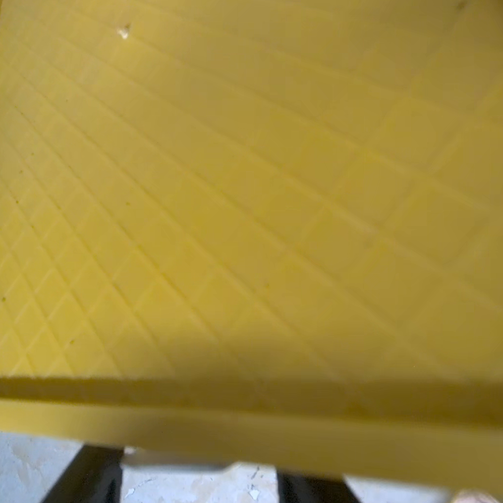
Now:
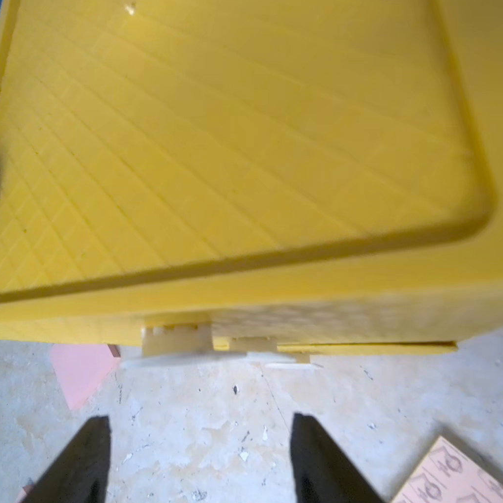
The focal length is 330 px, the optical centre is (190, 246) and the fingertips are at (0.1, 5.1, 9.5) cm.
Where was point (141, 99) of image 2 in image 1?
[140, 146]
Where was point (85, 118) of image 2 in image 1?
[71, 164]
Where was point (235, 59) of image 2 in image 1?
[256, 106]
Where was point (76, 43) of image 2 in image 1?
[62, 70]
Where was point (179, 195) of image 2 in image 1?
[190, 280]
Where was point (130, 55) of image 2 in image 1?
[125, 89]
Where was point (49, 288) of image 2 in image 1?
[31, 382]
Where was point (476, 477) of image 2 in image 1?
out of view
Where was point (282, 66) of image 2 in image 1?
[321, 120]
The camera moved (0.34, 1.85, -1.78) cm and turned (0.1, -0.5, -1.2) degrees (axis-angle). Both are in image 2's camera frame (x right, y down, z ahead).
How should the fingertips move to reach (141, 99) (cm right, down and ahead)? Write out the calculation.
In image 1: (140, 146)
Lens distortion: small, but non-square pixels can throw off triangulation
Depth: about 9.9 cm
Right of the camera: about -1.5 cm
Down from the camera: about -4.1 cm
From the fingertips = (right, down, depth) - fingertips = (-1.5, -4.1, 9.9) - (0.1, 5.1, 9.5) = (-1.6, -9.2, 0.4) cm
Would closing now pinch that exact spot? no
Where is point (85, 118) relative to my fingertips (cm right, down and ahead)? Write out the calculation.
In image 1: (71, 164)
Lens distortion: small
With the camera's turn undone = (71, 164) rotated by (-0.1, 0.5, 1.2) degrees = (76, 162)
Parallax in y = 162 - 118 = 44 px
Pixels from centre = 162 - 246 = -84 px
Depth = (focal length * move down - pixels from centre * move ahead) / parallax = (330 * 1.85 - (-84) * (-1.78)) / 44 = (610.5 - 149.52) / 44 = 460.98 / 44 = 10.5 cm
Right of the camera: about -3.4 cm
Down from the camera: about -3.8 cm
From the fingertips = (right, down, depth) - fingertips = (-3.4, -3.8, 10.5) - (0.1, 5.1, 9.5) = (-3.5, -8.9, 1.0) cm
Would closing now pinch that exact spot? no
